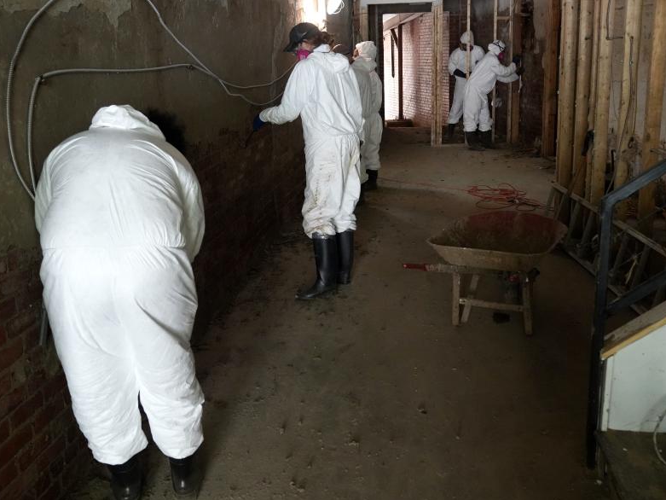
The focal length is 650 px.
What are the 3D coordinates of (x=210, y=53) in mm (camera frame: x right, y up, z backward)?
(-784, 1256, -4167)

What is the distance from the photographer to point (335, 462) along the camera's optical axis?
2.87 meters

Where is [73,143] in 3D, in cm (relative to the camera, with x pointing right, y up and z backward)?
(-90, 37, -228)

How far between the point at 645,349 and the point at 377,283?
2709 millimetres

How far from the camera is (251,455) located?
293cm

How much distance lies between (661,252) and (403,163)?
6.07 metres

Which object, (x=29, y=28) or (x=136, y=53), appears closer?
(x=29, y=28)

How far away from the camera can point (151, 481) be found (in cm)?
279

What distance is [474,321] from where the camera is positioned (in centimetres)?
422

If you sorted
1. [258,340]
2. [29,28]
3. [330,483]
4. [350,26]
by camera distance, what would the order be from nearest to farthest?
[29,28], [330,483], [258,340], [350,26]

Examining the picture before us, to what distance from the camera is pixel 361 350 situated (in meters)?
3.90

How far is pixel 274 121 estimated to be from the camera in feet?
14.6

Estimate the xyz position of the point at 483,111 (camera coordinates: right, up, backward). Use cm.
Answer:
(245, 226, -1064)

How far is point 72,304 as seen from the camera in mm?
2184

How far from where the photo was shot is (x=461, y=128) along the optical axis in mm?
12214

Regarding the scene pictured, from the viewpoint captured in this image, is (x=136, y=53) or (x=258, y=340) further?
(x=258, y=340)

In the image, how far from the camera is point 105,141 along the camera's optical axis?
7.43 feet

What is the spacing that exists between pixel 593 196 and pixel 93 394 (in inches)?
160

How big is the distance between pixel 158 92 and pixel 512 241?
234 cm

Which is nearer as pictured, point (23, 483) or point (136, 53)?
point (23, 483)

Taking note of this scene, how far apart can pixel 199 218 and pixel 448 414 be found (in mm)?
1555

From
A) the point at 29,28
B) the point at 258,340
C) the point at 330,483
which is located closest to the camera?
the point at 29,28

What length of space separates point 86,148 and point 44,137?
0.33 m
